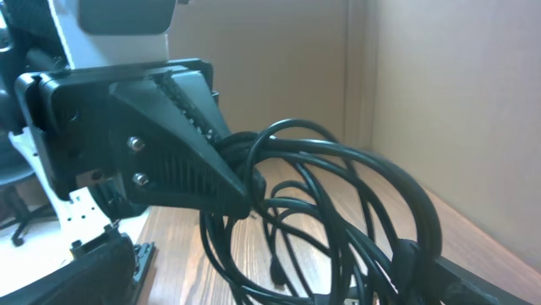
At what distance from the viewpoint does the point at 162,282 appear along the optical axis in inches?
21.76

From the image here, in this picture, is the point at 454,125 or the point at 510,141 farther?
the point at 454,125

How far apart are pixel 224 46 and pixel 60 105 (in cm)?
81.2

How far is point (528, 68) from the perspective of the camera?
1.523ft

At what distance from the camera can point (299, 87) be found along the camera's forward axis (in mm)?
931

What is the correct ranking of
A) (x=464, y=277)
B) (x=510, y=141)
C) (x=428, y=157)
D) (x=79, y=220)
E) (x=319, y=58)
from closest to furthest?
(x=464, y=277), (x=79, y=220), (x=510, y=141), (x=428, y=157), (x=319, y=58)

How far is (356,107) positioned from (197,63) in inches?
34.90

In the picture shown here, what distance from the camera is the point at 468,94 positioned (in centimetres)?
58.6

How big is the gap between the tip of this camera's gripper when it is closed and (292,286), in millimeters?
452

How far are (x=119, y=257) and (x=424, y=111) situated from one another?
0.81 meters

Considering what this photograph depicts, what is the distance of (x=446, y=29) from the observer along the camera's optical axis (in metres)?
0.62

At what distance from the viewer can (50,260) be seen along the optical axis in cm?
184.9

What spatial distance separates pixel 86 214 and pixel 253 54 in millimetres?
652

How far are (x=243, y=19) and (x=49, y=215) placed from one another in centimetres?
247.5

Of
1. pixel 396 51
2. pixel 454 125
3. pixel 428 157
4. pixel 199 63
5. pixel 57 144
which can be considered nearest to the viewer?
pixel 57 144

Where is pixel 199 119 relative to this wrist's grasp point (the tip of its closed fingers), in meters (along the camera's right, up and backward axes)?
(-0.031, 0.050, -0.033)

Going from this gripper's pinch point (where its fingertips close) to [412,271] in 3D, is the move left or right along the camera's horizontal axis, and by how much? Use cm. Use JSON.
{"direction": "right", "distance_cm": 4.6}

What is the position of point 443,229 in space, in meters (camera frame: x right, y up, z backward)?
(0.393, -0.172, -0.608)

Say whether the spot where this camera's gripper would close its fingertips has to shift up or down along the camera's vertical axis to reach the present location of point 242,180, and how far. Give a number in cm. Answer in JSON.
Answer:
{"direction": "up", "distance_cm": 2.3}

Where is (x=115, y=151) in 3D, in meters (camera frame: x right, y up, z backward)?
(-0.075, 0.000, -0.134)

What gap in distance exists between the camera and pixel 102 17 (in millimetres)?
108

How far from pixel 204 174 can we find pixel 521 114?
2.004 feet

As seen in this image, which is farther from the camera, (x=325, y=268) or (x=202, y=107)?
(x=325, y=268)

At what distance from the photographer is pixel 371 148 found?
1.05 m

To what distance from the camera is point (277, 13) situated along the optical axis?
842 mm

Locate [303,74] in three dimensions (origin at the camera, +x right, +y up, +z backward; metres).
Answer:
(0.121, 0.257, -0.917)

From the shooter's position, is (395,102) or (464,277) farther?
(395,102)
